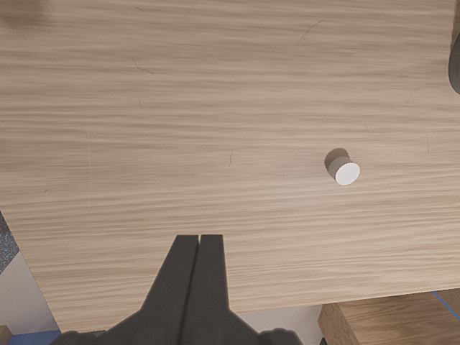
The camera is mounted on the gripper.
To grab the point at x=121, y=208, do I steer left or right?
Left
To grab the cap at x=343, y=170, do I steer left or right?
Right
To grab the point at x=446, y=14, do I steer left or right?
Right
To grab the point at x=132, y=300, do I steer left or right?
Left
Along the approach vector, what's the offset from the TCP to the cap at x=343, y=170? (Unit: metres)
Roughly 0.108 m
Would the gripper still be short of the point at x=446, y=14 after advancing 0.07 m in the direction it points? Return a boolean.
True
